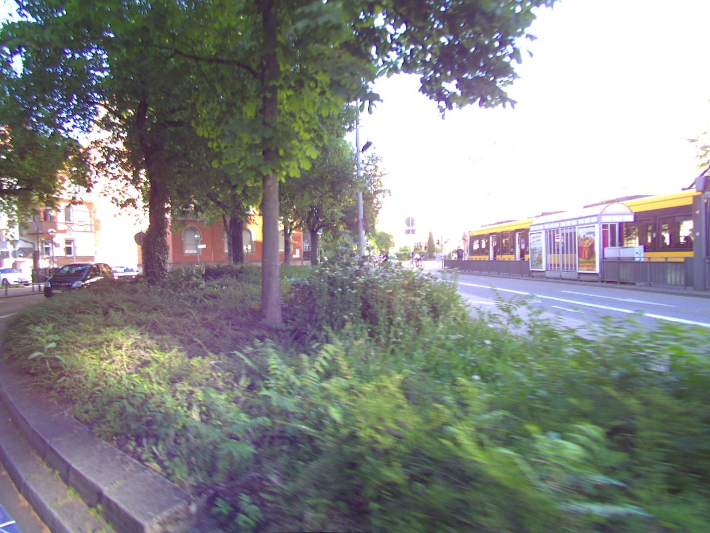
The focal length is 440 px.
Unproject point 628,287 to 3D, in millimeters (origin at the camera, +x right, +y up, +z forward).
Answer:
(9020, -666, 15423)

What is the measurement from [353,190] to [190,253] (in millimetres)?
31325

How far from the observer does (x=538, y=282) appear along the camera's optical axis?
2014cm

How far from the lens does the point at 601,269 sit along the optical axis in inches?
694

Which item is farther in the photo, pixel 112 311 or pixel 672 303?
pixel 672 303

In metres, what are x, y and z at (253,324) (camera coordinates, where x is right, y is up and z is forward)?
(-1.49, -0.82, 6.37)

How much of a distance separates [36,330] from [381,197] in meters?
28.8

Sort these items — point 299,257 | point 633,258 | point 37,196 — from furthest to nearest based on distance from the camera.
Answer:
1. point 299,257
2. point 37,196
3. point 633,258

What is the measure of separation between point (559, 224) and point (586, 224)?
203cm

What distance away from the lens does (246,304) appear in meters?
7.34

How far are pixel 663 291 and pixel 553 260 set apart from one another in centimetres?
688

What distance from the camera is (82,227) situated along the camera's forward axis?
168 feet

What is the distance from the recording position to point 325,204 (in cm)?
1471

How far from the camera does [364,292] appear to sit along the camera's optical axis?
6084 mm

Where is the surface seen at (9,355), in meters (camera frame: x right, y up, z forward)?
(-4.78, -1.20, 5.78)

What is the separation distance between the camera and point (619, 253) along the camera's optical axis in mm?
16759

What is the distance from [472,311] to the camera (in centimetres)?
678

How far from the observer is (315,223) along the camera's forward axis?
97.7 ft

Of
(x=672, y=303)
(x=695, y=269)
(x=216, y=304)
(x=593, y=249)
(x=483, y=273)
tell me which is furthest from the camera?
(x=483, y=273)

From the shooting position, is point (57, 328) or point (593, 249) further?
point (593, 249)

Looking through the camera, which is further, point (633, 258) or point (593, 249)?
point (593, 249)

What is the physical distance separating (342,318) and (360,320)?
0.50 meters

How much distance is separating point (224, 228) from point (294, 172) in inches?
1422
